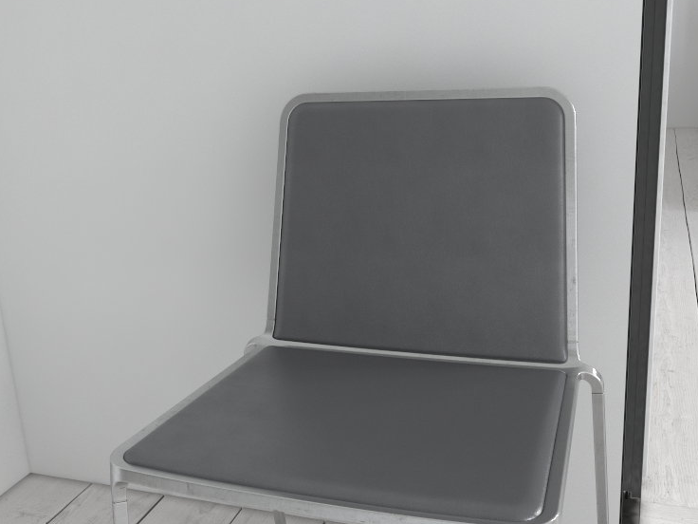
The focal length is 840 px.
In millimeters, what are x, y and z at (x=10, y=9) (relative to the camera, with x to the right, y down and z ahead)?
(-598, -445, 1474)

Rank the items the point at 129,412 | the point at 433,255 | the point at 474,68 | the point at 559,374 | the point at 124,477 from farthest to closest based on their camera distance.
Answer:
the point at 129,412, the point at 474,68, the point at 433,255, the point at 559,374, the point at 124,477

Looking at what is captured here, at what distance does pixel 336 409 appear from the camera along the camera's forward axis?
3.31 ft

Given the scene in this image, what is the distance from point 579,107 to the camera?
1.21 meters

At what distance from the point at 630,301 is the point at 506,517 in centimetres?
74

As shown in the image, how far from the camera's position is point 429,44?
4.12 ft

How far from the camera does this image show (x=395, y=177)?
118cm

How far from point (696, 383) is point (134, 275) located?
1.36 m

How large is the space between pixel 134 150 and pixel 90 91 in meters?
0.13

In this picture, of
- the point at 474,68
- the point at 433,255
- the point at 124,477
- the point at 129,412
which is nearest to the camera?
the point at 124,477

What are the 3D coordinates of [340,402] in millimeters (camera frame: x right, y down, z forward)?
(-10, 172, 1027)

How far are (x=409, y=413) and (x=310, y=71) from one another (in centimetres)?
60

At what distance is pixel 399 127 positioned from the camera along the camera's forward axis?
1.18m

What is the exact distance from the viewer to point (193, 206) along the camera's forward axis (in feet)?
4.82

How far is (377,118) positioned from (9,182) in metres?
0.80

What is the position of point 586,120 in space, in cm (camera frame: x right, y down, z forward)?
(34, -20, 121)

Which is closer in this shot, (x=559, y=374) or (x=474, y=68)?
(x=559, y=374)

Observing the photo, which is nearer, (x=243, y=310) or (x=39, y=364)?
(x=243, y=310)

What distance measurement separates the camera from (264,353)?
1202mm

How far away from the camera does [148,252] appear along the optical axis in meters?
1.53

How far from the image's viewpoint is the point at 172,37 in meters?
1.39

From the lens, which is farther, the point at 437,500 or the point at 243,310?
the point at 243,310

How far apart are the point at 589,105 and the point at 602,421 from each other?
0.44 metres
